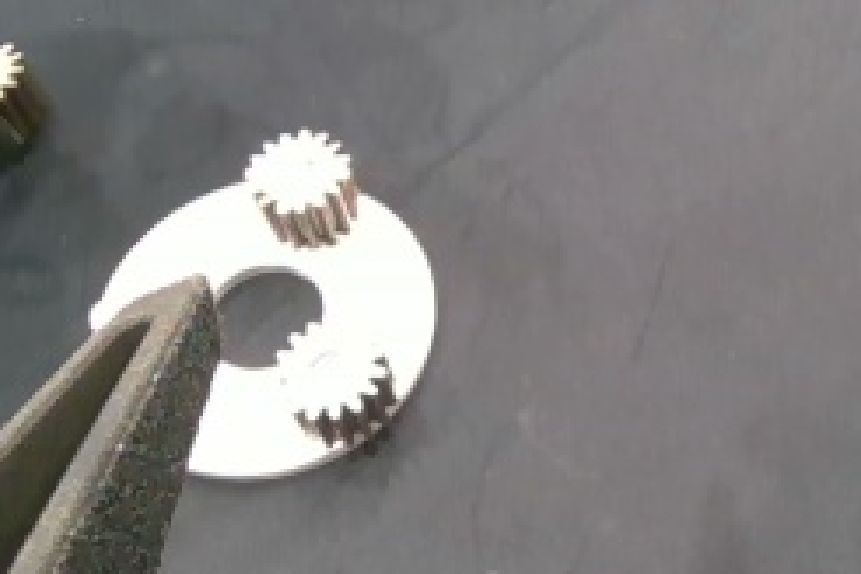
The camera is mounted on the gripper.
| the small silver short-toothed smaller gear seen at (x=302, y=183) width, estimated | 3.9 centimetres |
